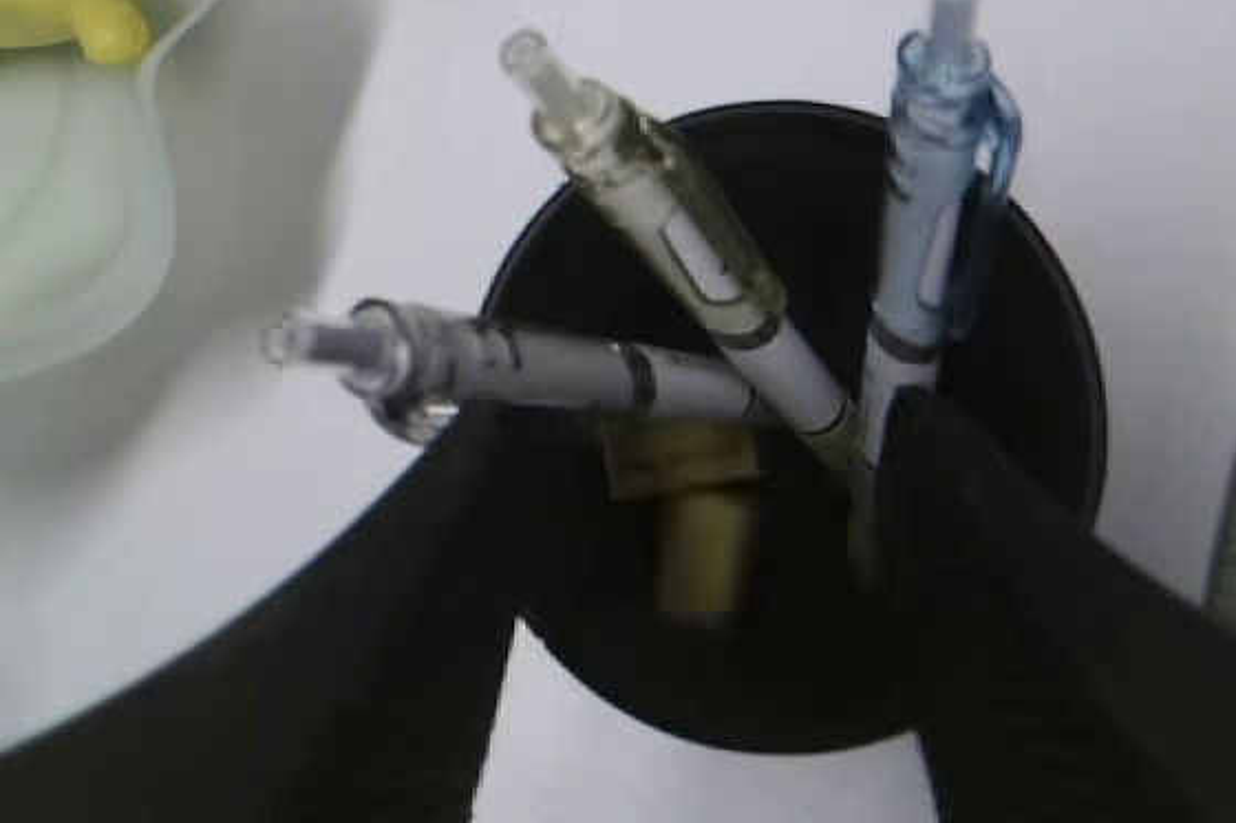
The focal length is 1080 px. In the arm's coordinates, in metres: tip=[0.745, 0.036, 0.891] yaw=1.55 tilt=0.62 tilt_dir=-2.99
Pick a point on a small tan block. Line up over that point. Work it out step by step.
Small tan block: pixel (696, 504)
Going straight down, the gripper lands at: (742, 471)
Error right in the image ≈ -0.008 m
Error up in the image ≈ -0.005 m
Image right, in the arm's axes = (cos(yaw), sin(yaw)) = (cos(1.55), sin(1.55)) = (0.021, 1.000)
Image up, in the arm's axes = (-sin(yaw), cos(yaw)) = (-1.000, 0.021)
Move = error right · image right + error up · image up = -0.008 · (0.021, 1.000) + (-0.005) · (-1.000, 0.021) = (0.005, -0.008) m
Target = tip + move = (0.745, 0.036) + (0.005, -0.008) = (0.750, 0.028) m
Distance to move = √(0.005² + (-0.008)²) = 0.009 m
Lined up to begin with (within 0.02 m)? 0.009 < 0.02, so yes
